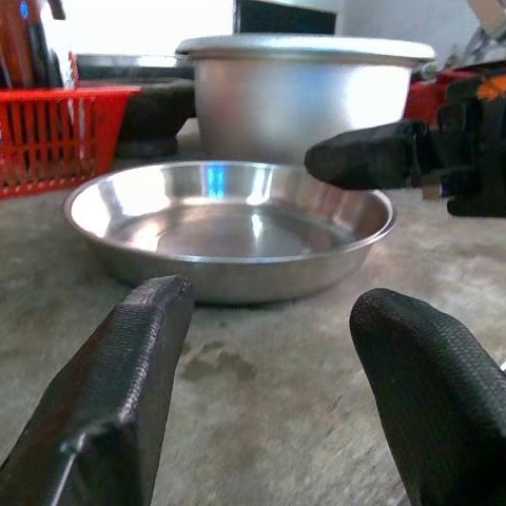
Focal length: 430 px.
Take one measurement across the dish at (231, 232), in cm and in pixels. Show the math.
True size ~ 15.0 cm
Edge pixels: (77, 232), (388, 232)
Size in the image = 388 - 77 = 311 px
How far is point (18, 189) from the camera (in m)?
0.36
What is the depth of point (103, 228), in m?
0.26
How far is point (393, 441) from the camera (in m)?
0.08
